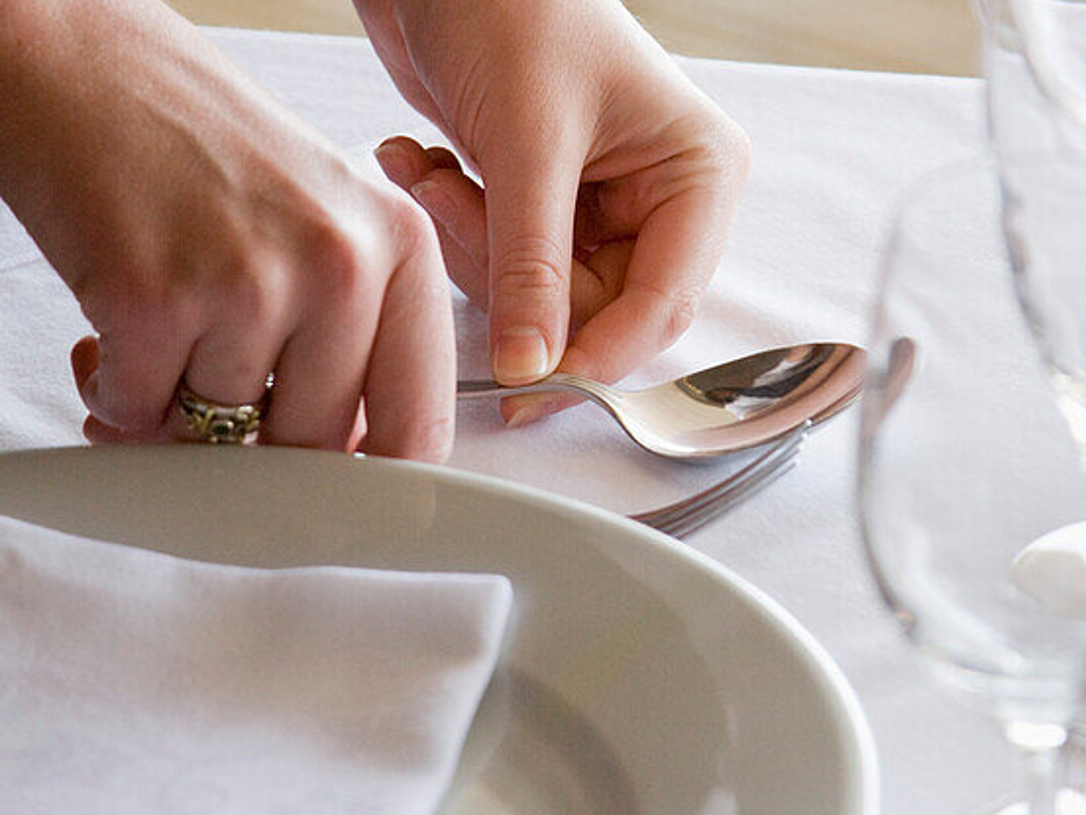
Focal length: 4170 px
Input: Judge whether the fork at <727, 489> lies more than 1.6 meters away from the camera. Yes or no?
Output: no
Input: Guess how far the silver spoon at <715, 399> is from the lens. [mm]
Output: approx. 979 millimeters
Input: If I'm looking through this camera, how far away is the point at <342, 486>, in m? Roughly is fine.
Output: approx. 0.93 meters
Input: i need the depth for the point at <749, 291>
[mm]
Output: approx. 1049 millimeters
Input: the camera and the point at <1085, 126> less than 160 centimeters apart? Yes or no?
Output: yes
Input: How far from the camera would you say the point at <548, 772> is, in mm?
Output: approx. 854 millimeters
